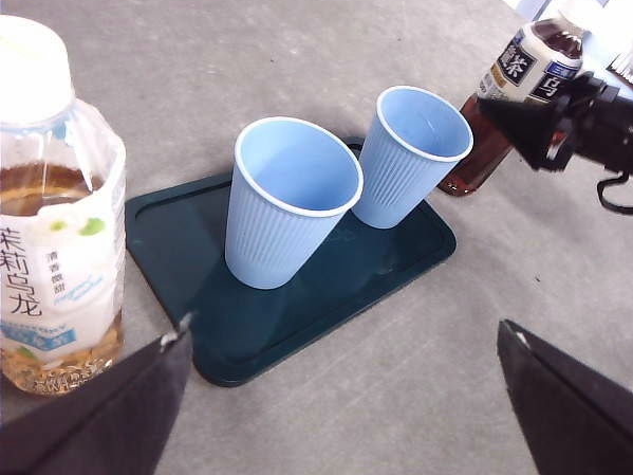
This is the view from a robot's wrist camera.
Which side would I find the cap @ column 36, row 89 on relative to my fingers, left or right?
left
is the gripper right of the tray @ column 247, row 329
yes
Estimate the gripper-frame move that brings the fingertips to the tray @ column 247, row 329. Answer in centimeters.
7.1 left, 12.0 down, 18.8 forward
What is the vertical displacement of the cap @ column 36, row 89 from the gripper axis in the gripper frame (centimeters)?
5.8 up
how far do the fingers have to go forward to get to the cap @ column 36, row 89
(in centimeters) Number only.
4.2
